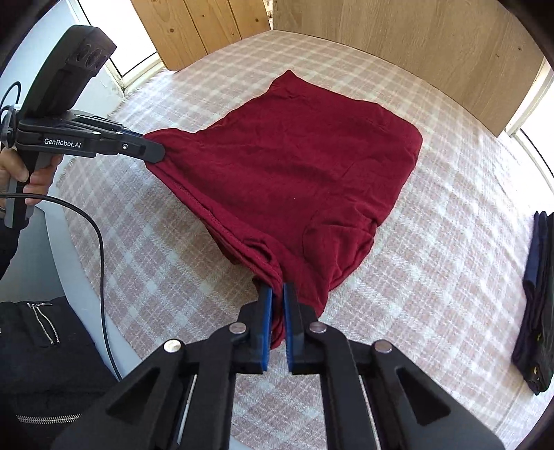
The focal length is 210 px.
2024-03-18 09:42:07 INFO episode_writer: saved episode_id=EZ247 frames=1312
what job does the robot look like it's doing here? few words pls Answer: folding or handling a garment
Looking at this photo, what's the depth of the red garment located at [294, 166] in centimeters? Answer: 20 cm
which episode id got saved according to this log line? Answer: The saved episode id is EZ247.
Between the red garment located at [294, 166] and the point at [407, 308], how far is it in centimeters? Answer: 18 cm
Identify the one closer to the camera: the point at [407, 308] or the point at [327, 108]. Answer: The point at [407, 308]
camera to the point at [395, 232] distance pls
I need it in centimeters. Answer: 19 cm
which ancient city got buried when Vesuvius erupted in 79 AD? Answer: Pompeii was buried by the eruption, along with nearby Herculaneum.
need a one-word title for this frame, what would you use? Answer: Laundry
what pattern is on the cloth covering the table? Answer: pale plaid check
